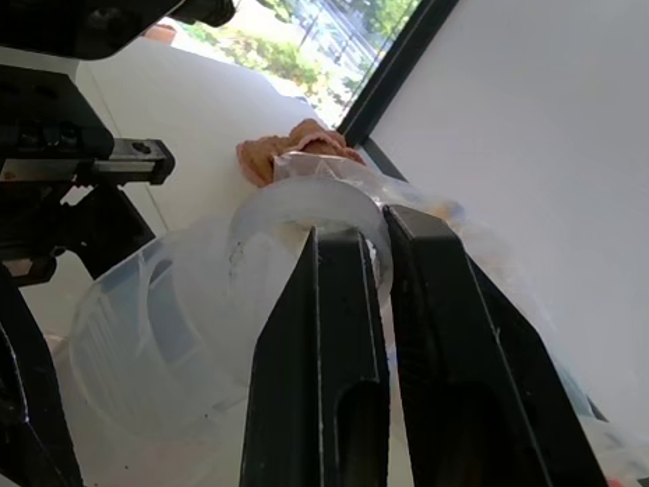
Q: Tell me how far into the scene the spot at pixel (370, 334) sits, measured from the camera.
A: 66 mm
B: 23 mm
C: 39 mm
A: A: 66 mm
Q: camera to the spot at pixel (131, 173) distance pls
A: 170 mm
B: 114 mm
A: A: 170 mm
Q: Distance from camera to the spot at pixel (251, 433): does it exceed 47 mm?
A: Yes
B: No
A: A: Yes
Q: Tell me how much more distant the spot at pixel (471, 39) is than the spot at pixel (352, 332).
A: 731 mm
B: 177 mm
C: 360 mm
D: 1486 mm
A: A: 731 mm
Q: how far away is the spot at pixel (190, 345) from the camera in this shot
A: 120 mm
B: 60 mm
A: A: 120 mm
